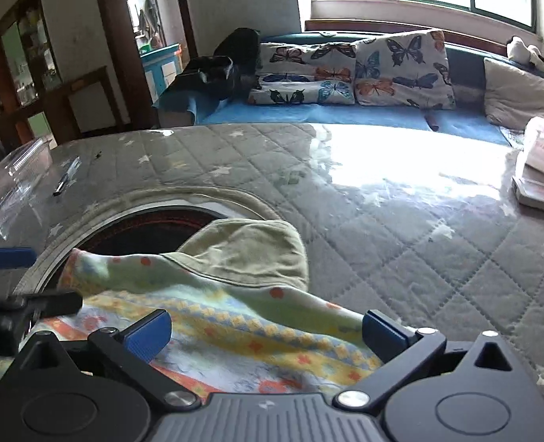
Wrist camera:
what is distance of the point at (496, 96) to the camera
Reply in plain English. From the viewpoint of this photo, the point at (496, 96) is 125.6 centimetres away.
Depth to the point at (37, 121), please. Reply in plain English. The range from the camera to the point at (37, 121) is 307.8 centimetres.
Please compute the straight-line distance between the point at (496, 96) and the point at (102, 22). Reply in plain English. The real-world distance between the point at (496, 96) and the point at (102, 22) is approximately 298.9 centimetres.
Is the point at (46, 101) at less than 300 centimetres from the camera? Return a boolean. true
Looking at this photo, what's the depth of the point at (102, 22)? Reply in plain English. In camera coordinates, the point at (102, 22) has a depth of 179.9 centimetres.
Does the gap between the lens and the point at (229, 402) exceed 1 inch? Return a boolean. true
